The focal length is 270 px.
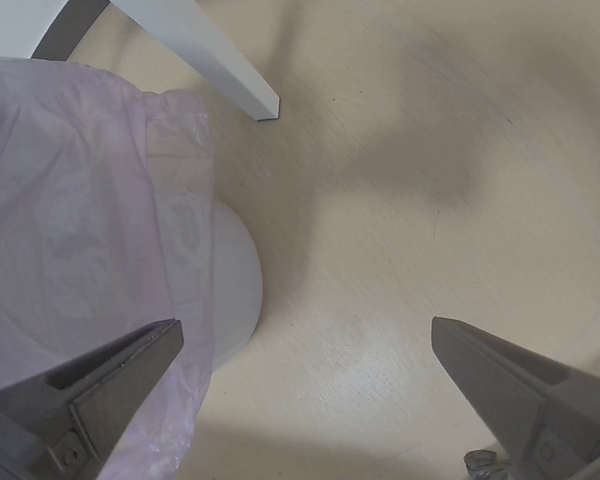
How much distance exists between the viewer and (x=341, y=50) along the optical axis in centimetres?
22.1

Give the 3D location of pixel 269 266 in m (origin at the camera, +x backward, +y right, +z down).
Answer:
(-0.249, -0.028, 0.025)

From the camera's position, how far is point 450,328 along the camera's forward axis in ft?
0.280

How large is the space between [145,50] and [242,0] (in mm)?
193

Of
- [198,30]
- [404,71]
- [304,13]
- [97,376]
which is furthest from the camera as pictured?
[304,13]

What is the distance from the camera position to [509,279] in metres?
0.178

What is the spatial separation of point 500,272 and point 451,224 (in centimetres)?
5.5

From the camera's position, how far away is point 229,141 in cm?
26.3

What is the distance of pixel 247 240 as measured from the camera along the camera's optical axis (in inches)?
9.86

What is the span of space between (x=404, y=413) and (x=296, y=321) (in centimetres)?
12.3

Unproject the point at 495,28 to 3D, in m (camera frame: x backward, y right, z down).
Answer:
(-0.167, 0.189, -0.190)

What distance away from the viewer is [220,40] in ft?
0.487

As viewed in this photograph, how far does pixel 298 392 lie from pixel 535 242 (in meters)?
0.237

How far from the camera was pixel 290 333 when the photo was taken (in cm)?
24.2

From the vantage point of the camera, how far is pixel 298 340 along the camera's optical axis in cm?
24.0

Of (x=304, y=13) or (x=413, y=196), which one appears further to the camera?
(x=304, y=13)

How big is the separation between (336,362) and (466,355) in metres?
0.168

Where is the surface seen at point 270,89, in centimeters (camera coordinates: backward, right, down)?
(-22.6, -2.8, -14.0)

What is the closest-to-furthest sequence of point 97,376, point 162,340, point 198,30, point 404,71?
point 97,376 → point 162,340 → point 198,30 → point 404,71

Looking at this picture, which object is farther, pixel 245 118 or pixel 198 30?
pixel 245 118

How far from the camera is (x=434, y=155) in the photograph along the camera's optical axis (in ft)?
0.648

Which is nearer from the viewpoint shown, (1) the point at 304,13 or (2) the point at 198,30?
(2) the point at 198,30

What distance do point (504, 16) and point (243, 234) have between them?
1.102 ft
